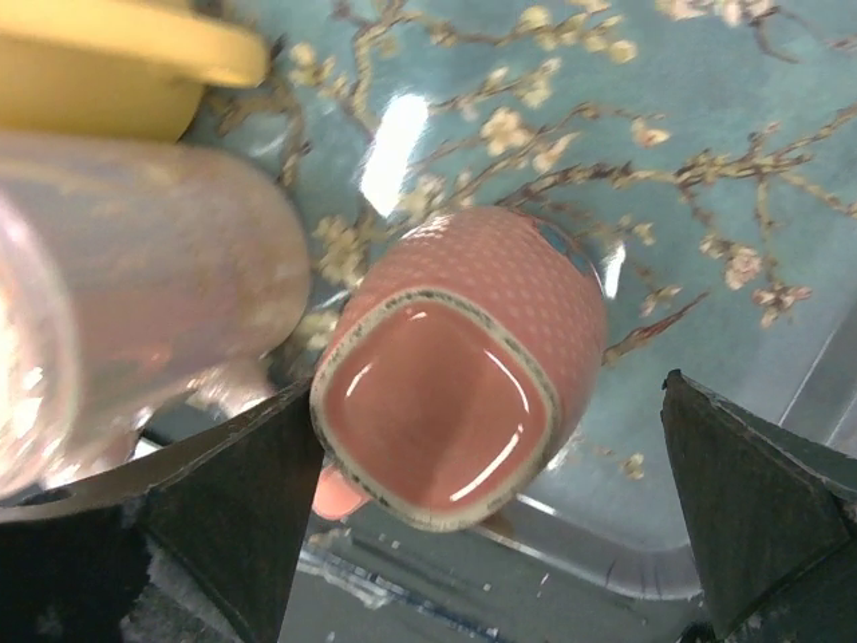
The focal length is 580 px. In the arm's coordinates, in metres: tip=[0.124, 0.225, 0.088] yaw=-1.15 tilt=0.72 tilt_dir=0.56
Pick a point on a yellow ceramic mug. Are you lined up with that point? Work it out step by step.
Yellow ceramic mug: pixel (97, 67)
Where the gripper would land if lowered straight down: (495, 388)
Offset right in the picture ≈ -0.119 m
Offset up in the picture ≈ 0.086 m
Picture right, in the arm's axes = (cos(yaw), sin(yaw)) = (cos(-1.15), sin(-1.15)) = (0.408, -0.913)
Picture up, in the arm's axes = (-sin(yaw), cos(yaw)) = (0.913, 0.408)
Move = offset right × picture right + offset up × picture up = -0.119 × (0.408, -0.913) + 0.086 × (0.913, 0.408) = (0.030, 0.144) m
Goal = tip + move = (0.124, 0.225) + (0.030, 0.144) = (0.154, 0.369) m
Length of the move = √(0.030² + 0.144²) = 0.147 m
Lined up (within 0.02 m)? 0.147 ≥ 0.02, so no
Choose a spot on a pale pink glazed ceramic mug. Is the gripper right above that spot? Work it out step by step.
Pale pink glazed ceramic mug: pixel (459, 369)
Where the gripper would land if lowered straight down: (495, 388)
Offset right in the picture ≈ -0.003 m
Offset up in the picture ≈ 0.012 m
Picture right, in the arm's axes = (cos(yaw), sin(yaw)) = (cos(-1.15), sin(-1.15)) = (0.408, -0.913)
Picture up, in the arm's axes = (-sin(yaw), cos(yaw)) = (0.913, 0.408)
Move = offset right × picture right + offset up × picture up = -0.003 × (0.408, -0.913) + 0.012 × (0.913, 0.408) = (0.010, 0.008) m
Goal = tip + move = (0.124, 0.225) + (0.010, 0.008) = (0.134, 0.233) m
Length of the move = √(0.010² + 0.008²) = 0.013 m
Lined up (within 0.02 m)? 0.013 < 0.02, so yes
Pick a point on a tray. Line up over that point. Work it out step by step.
Tray: pixel (758, 154)
Where the gripper would land if lowered straight down: (495, 388)
Offset right in the picture ≈ 0.081 m
Offset up in the picture ≈ 0.064 m
Picture right, in the arm's axes = (cos(yaw), sin(yaw)) = (cos(-1.15), sin(-1.15)) = (0.408, -0.913)
Picture up, in the arm's axes = (-sin(yaw), cos(yaw)) = (0.913, 0.408)
Move = offset right × picture right + offset up × picture up = 0.081 × (0.408, -0.913) + 0.064 × (0.913, 0.408) = (0.091, -0.048) m
Goal = tip + move = (0.124, 0.225) + (0.091, -0.048) = (0.215, 0.177) m
Length of the move = √(0.091² + (-0.048)²) = 0.103 m
Lined up already (within 0.02 m)? 0.103 ≥ 0.02, so no
